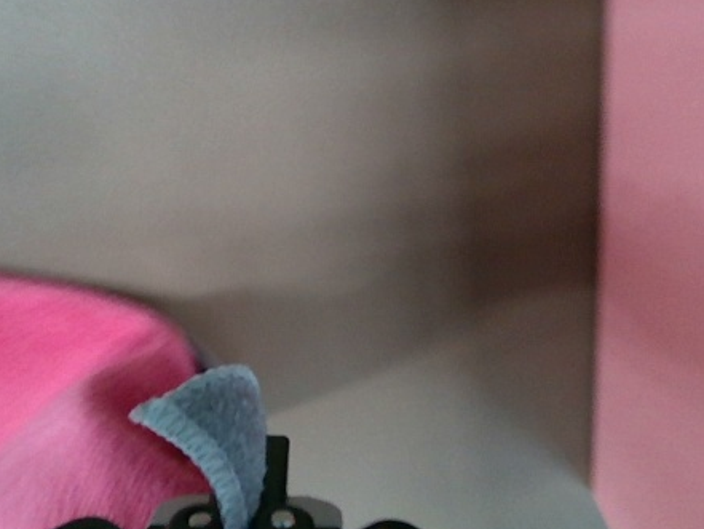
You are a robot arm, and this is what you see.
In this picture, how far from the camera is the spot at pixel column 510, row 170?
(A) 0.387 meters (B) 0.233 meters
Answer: (B)
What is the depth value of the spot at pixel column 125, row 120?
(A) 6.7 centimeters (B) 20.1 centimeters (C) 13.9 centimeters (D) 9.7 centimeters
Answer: (B)
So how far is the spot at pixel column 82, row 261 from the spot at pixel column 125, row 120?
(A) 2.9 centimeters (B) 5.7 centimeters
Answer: (B)
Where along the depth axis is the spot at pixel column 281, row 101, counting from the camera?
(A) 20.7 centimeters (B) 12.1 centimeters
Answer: (A)
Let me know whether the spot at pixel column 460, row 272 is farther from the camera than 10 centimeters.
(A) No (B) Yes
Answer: (B)
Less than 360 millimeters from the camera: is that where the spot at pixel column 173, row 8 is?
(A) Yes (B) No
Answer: (A)
